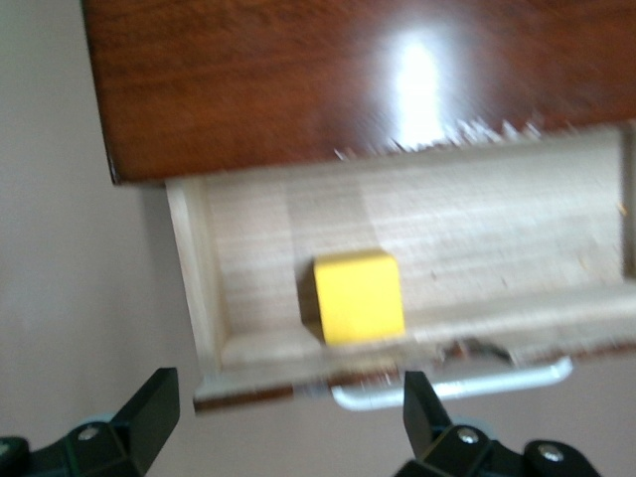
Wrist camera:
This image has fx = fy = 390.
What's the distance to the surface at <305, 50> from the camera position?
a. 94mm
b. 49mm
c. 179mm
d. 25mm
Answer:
c
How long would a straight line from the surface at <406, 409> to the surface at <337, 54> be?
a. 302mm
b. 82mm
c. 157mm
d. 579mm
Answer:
c
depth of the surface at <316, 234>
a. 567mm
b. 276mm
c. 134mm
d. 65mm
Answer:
b
